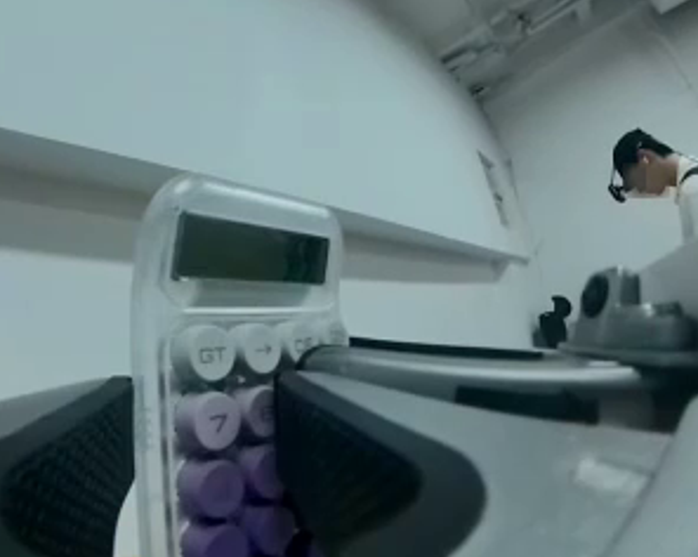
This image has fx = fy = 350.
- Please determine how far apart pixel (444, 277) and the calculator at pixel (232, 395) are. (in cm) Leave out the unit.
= 176.7
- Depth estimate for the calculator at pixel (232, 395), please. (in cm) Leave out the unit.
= 10.9
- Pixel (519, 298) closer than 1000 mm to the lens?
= No.
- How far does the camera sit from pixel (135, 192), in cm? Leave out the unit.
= 60.4
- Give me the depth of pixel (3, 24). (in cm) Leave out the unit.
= 28.2
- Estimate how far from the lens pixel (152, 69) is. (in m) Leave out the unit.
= 0.526
